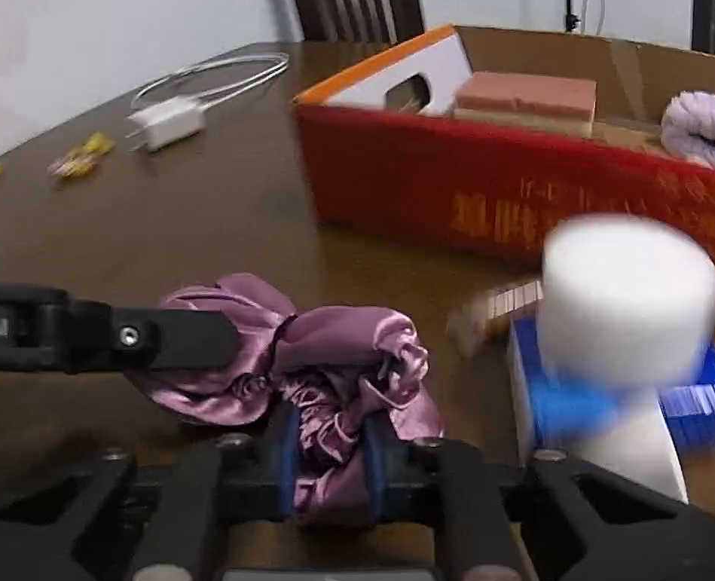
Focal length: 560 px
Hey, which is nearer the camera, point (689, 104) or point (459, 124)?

point (459, 124)

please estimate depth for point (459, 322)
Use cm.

22.4cm

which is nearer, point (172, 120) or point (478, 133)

point (478, 133)

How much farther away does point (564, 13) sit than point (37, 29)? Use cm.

109.2cm

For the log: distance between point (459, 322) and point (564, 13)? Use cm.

179.8cm

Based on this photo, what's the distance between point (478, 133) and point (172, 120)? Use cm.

30.6cm

